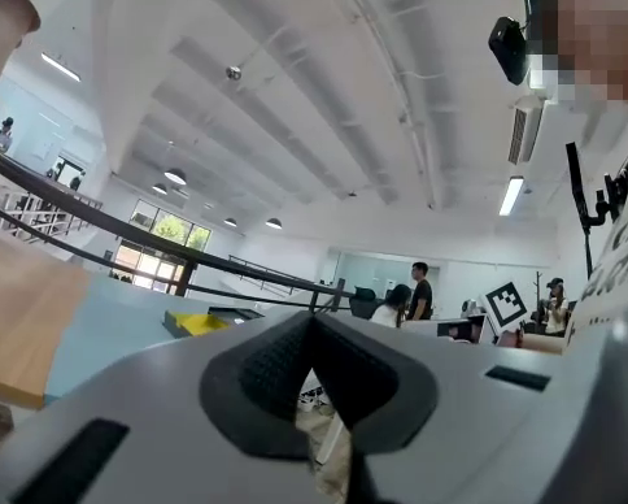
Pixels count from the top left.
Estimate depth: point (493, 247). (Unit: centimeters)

Somewhere near 349.7 centimeters.

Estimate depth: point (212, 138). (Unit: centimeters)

Somewhere near 380.9 centimeters.

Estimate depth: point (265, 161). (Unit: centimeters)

Somewhere near 486.8 centimeters.

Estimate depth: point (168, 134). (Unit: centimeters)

Somewhere near 384.0 centimeters.

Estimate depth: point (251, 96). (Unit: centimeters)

Somewhere near 279.0 centimeters.

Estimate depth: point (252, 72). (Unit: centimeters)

Somewhere near 223.2 centimeters.

